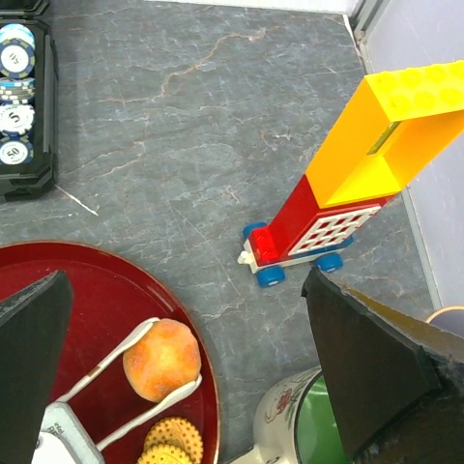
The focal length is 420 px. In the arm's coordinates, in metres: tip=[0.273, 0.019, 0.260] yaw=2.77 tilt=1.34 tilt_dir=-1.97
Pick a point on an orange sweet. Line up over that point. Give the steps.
Orange sweet: at (161, 360)
Spot straight below the gripper: (164, 365)
Gap right in the image ≈ -0.002 m
Gap up in the image ≈ 0.003 m
Image right, in the arm's axes = (cos(yaw), sin(yaw)) = (cos(2.77), sin(2.77)) = (-0.932, 0.363)
Image up, in the arm's axes = (-sin(yaw), cos(yaw)) = (-0.363, -0.932)
Move = gap right · image right + gap up · image up = -0.002 · (-0.932, 0.363) + 0.003 · (-0.363, -0.932) = (0.001, -0.004) m
New position = tip + move = (0.273, 0.019) + (0.001, -0.004) = (0.274, 0.015) m
Distance to move = √(0.001² + (-0.004)²) = 0.004 m
Lined up to begin with (within 0.02 m)? 0.004 < 0.02, so yes
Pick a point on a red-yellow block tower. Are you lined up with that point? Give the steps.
Red-yellow block tower: at (415, 105)
Spot straight below the gripper: (164, 365)
Gap right in the image ≈ 0.119 m
Gap up in the image ≈ 0.102 m
Image right, in the arm's axes = (cos(yaw), sin(yaw)) = (cos(2.77), sin(2.77)) = (-0.932, 0.363)
Image up, in the arm's axes = (-sin(yaw), cos(yaw)) = (-0.363, -0.932)
Move = gap right · image right + gap up · image up = 0.119 · (-0.932, 0.363) + 0.102 · (-0.363, -0.932) = (-0.148, -0.052) m
New position = tip + move = (0.273, 0.019) + (-0.148, -0.052) = (0.125, -0.033) m
Distance to move = √((-0.148)² + (-0.052)²) = 0.157 m
Lined up (within 0.02 m)? 0.157 ≥ 0.02, so no
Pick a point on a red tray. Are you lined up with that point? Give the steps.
Red tray: at (121, 297)
Spot straight below the gripper: (164, 365)
Gap right in the image ≈ -0.040 m
Gap up in the image ≈ 0.067 m
Image right, in the arm's axes = (cos(yaw), sin(yaw)) = (cos(2.77), sin(2.77)) = (-0.932, 0.363)
Image up, in the arm's axes = (-sin(yaw), cos(yaw)) = (-0.363, -0.932)
Move = gap right · image right + gap up · image up = -0.040 · (-0.932, 0.363) + 0.067 · (-0.363, -0.932) = (0.013, -0.077) m
New position = tip + move = (0.273, 0.019) + (0.013, -0.077) = (0.286, -0.058) m
Distance to move = √(0.013² + (-0.077)²) = 0.078 m
Lined up (within 0.02 m)? 0.078 ≥ 0.02, so no
